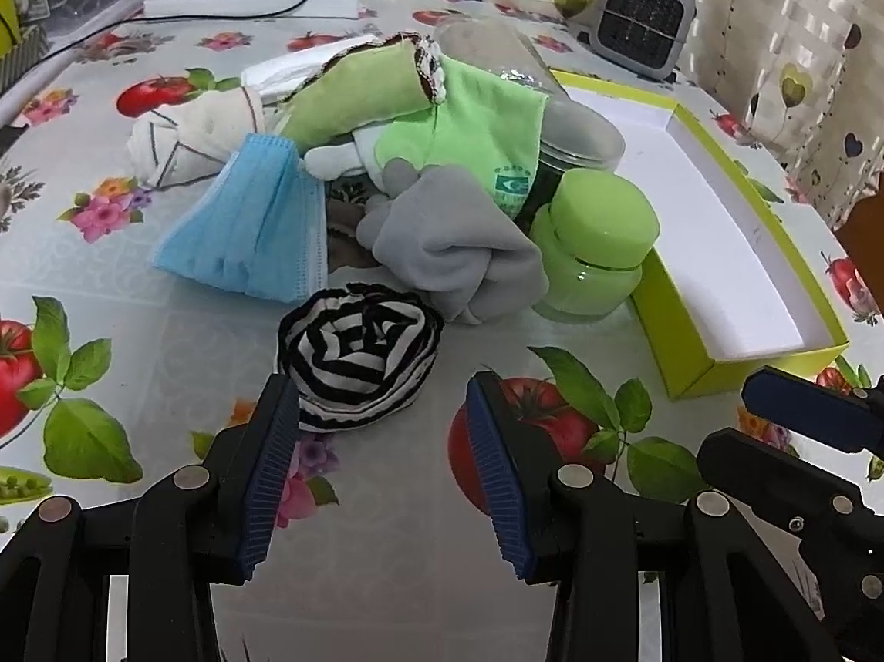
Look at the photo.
Sliding the green glove away from the green jar? Push it right or left, as the camera sees it? left
In pixel coordinates with the origin at the top-left and y increasing downward, which has the smaller y value: the green glove or the green jar? the green glove
If the image is cropped to the columns between its right edge and the green jar's center, is the grey sock at (447,248)'s center inside the crop? no
Sharing only one half of the picture, left or right, which half would mostly show the white cloth at (197,136)? left
